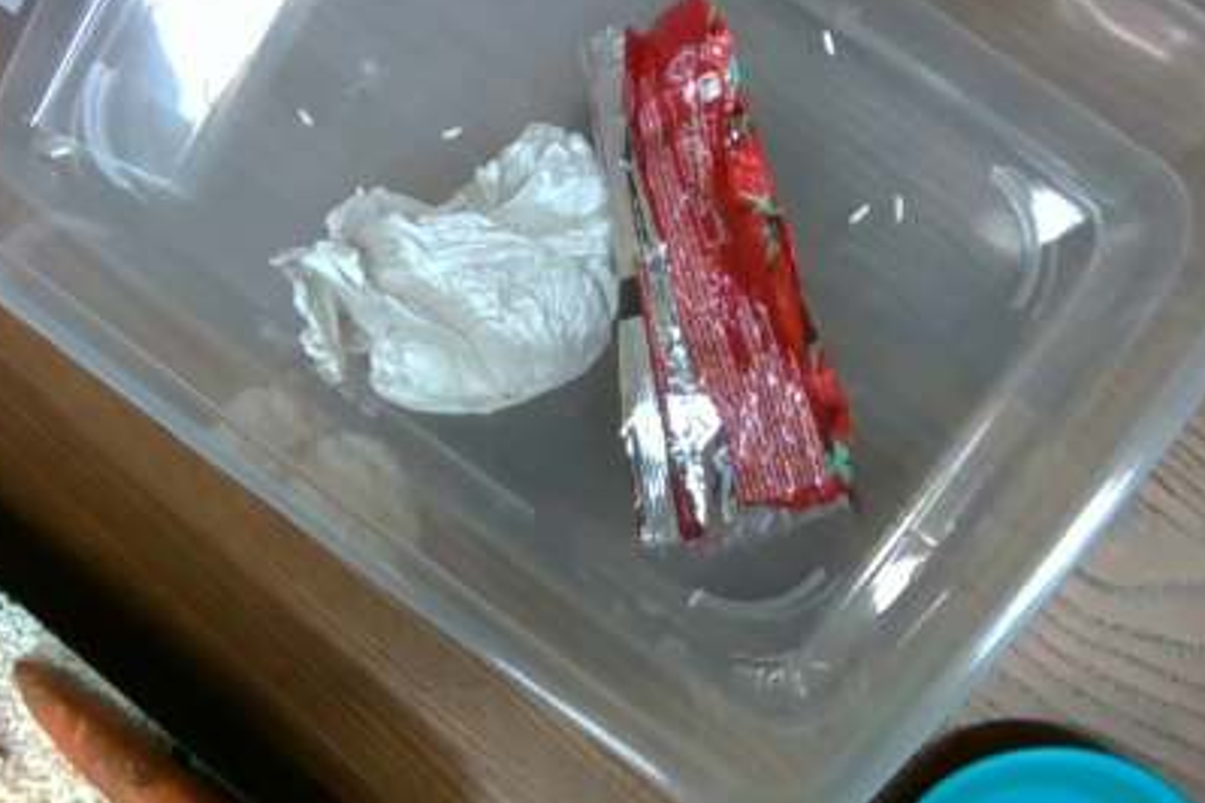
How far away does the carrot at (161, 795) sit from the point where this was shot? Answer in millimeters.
298 millimeters
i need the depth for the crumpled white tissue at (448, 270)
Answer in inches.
9.7 inches
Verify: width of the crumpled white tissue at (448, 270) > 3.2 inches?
no
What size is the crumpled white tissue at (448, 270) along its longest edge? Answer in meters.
0.086 meters
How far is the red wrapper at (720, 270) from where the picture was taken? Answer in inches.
9.4 inches
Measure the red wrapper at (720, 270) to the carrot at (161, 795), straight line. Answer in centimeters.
22.7 centimeters
